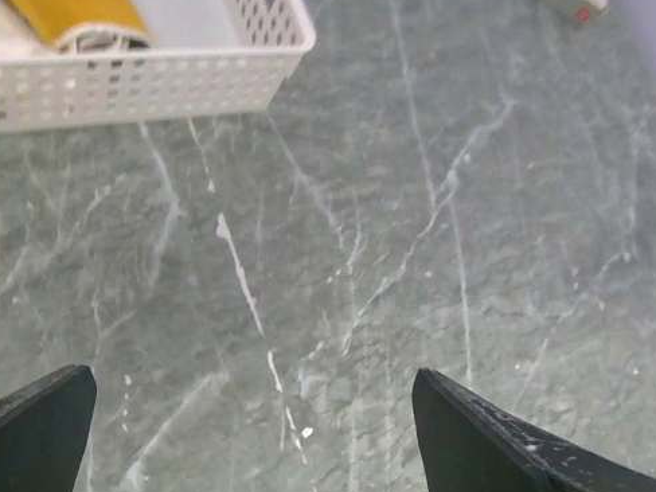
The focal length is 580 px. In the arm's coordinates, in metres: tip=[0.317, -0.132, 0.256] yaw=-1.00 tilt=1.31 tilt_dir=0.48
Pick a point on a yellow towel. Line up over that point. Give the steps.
Yellow towel: at (85, 18)
Where the gripper would land: (147, 483)
Offset right in the image ≈ -0.079 m
Offset up in the image ≈ 0.297 m
Image right, in the arm's axes = (cos(yaw), sin(yaw)) = (cos(-1.00), sin(-1.00)) = (0.540, -0.841)
Image up, in the arm's axes = (-sin(yaw), cos(yaw)) = (0.841, 0.540)
Move = offset right * image right + offset up * image up = -0.079 * (0.540, -0.841) + 0.297 * (0.841, 0.540) = (0.207, 0.227) m
Target = tip + move = (0.317, -0.132) + (0.207, 0.227) = (0.524, 0.095) m
Length of the move = sqrt(0.207^2 + 0.227^2) = 0.307 m
Lined up already (within 0.02 m)? 0.307 >= 0.02, so no
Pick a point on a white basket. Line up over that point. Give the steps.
White basket: at (49, 92)
Where the gripper would land: (147, 483)
Offset right in the image ≈ -0.094 m
Offset up in the image ≈ 0.240 m
Image right, in the arm's axes = (cos(yaw), sin(yaw)) = (cos(-1.00), sin(-1.00)) = (0.540, -0.841)
Image up, in the arm's axes = (-sin(yaw), cos(yaw)) = (0.841, 0.540)
Move = offset right * image right + offset up * image up = -0.094 * (0.540, -0.841) + 0.240 * (0.841, 0.540) = (0.151, 0.209) m
Target = tip + move = (0.317, -0.132) + (0.151, 0.209) = (0.468, 0.077) m
Length of the move = sqrt(0.151^2 + 0.209^2) = 0.258 m
Lined up already (within 0.02 m)? 0.258 >= 0.02, so no
